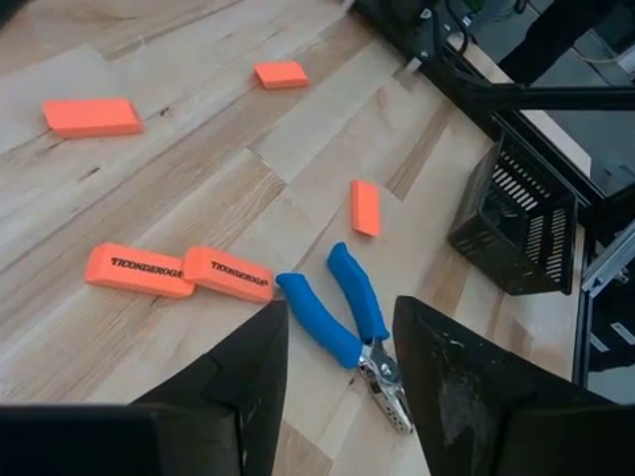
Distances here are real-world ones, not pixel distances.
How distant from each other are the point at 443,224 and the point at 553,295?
151 millimetres

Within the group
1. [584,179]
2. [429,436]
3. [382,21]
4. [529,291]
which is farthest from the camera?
[584,179]

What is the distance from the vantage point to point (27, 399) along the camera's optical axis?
7.65 inches

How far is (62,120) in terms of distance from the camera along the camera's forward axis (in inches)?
10.11

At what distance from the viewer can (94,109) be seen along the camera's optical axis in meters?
0.270

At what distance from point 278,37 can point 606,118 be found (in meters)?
3.578

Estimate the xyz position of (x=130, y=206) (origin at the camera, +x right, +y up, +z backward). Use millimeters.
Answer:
(-117, 19, -263)

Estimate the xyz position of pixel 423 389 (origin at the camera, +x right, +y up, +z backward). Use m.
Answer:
(0.021, -0.030, -0.086)

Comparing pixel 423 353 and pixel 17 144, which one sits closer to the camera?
pixel 423 353

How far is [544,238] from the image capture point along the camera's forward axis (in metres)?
0.441

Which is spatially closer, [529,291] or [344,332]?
[344,332]

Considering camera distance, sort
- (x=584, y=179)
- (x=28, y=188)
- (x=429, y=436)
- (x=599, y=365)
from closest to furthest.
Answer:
(x=429, y=436) < (x=28, y=188) < (x=584, y=179) < (x=599, y=365)

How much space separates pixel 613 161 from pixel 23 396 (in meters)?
3.411

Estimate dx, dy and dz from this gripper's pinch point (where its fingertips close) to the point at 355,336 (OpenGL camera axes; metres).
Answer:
(0.017, -0.044, -0.172)

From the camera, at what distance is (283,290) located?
10.99 inches

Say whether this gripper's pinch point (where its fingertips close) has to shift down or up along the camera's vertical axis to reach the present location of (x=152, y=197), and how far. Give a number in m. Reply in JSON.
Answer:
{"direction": "up", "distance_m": 0.046}

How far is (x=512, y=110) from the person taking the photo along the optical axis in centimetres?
51.9

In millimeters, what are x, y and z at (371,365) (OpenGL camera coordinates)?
(35, -84, -283)

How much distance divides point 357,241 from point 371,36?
0.959 feet

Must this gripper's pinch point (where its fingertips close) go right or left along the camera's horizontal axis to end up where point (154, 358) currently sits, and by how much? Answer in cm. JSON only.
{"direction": "left", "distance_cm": 9.7}

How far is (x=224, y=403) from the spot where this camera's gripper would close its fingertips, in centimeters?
5.7

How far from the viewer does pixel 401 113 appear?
466 mm

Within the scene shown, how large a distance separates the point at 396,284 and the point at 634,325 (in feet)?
1.480

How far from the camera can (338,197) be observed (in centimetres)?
35.8

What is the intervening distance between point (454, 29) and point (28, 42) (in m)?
0.488

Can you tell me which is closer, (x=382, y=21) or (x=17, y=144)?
(x=17, y=144)

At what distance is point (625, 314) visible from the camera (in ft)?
1.924
